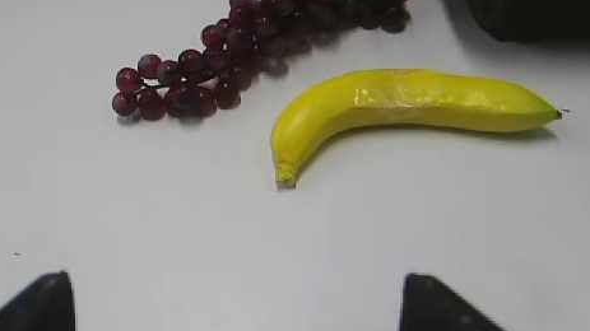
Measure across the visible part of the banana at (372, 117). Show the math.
Physical size ~ 15.9 cm
Endpoints: (270, 142), (514, 84)
Size in the image = sqrt((514 - 270)**2 + (142 - 84)**2) = 251 px
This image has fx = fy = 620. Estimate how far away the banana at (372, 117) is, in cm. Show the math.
Distance from the camera = focal length * physical size / size in the image = 620 * 15.9 / 251 = 39.3 cm
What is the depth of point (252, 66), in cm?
46.4
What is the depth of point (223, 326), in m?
0.346
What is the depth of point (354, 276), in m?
0.357
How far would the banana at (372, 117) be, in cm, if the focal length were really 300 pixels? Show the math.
Distance from the camera = focal length * physical size / size in the image = 300 * 15.9 / 251 = 19.0 cm
